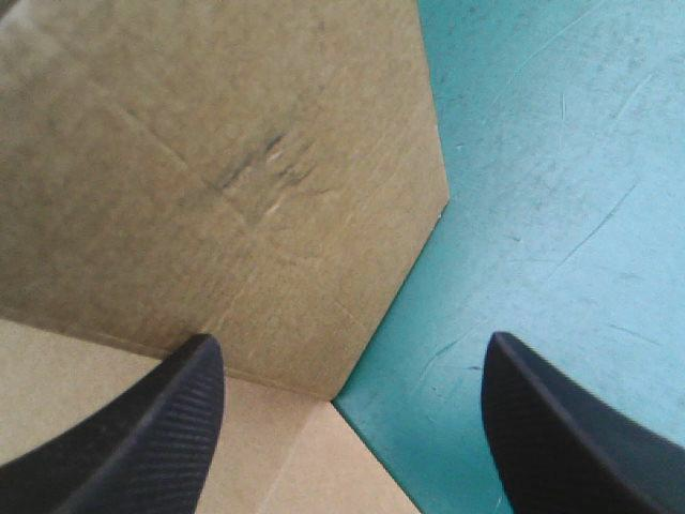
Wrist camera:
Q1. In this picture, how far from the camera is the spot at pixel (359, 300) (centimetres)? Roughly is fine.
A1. 19 centimeters.

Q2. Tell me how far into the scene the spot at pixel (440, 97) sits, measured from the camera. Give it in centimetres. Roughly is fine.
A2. 25 centimeters.

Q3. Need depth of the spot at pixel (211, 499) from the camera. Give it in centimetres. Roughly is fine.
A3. 21 centimeters.

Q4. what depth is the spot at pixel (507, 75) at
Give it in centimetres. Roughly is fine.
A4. 24 centimeters.

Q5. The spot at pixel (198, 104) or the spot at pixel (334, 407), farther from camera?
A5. The spot at pixel (334, 407).

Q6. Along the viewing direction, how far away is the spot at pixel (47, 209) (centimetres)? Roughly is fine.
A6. 8 centimeters.

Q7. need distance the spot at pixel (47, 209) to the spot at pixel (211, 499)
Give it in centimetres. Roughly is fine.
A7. 17 centimeters.

